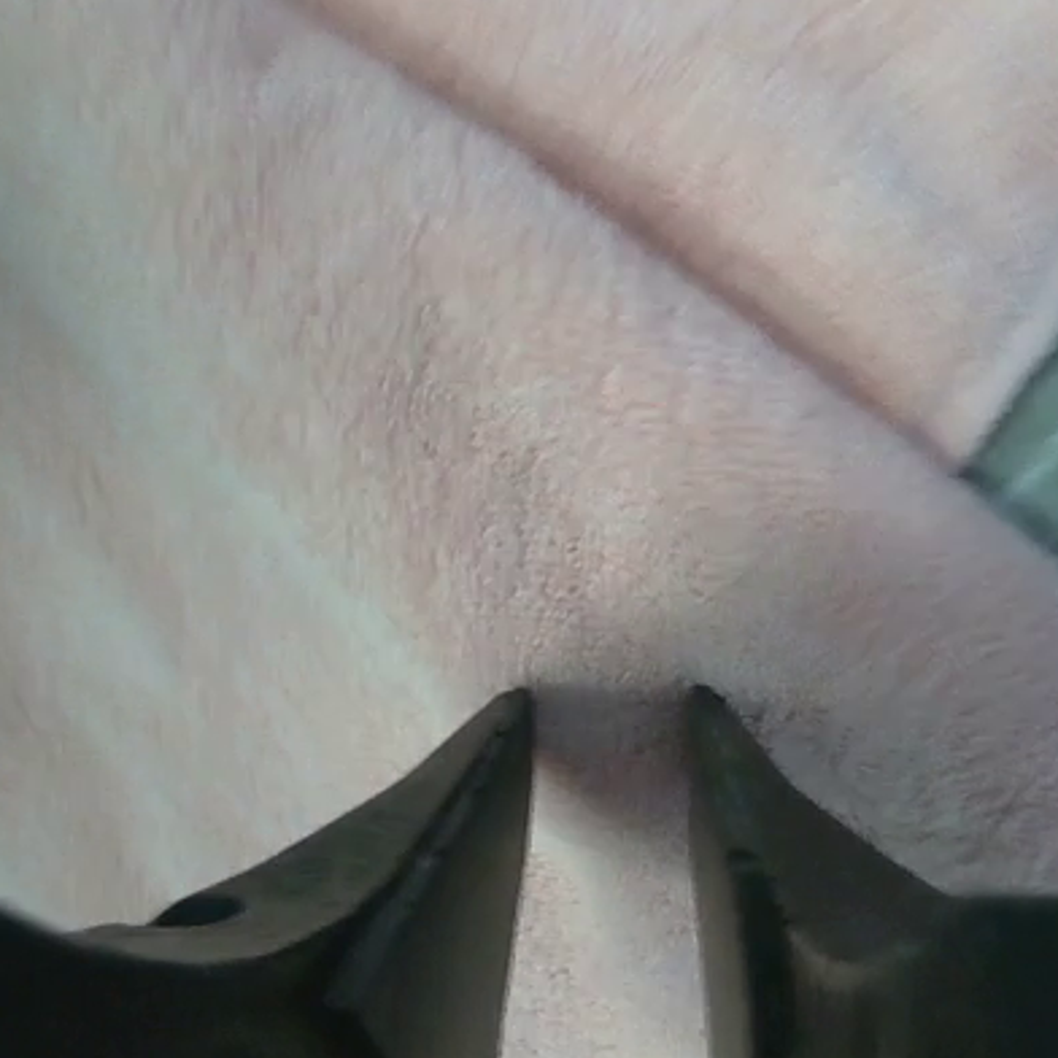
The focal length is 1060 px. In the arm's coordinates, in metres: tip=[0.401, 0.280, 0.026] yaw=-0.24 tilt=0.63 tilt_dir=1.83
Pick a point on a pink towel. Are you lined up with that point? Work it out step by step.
Pink towel: at (303, 352)
Going straight down, the gripper lands at: (622, 705)
Gap right in the picture ≈ -0.050 m
Gap up in the picture ≈ 0.049 m
Picture right, in the arm's axes = (cos(yaw), sin(yaw)) = (cos(-0.24), sin(-0.24)) = (0.971, -0.238)
Picture up, in the arm's axes = (-sin(yaw), cos(yaw)) = (0.238, 0.971)
Move = gap right × picture right + gap up × picture up = -0.050 × (0.971, -0.238) + 0.049 × (0.238, 0.971) = (-0.037, 0.059) m
Target = tip + move = (0.401, 0.280) + (-0.037, 0.059) = (0.364, 0.339) m
Distance to move = √((-0.037)² + 0.059²) = 0.070 m
Lined up (within 0.02 m)? 0.070 ≥ 0.02, so no
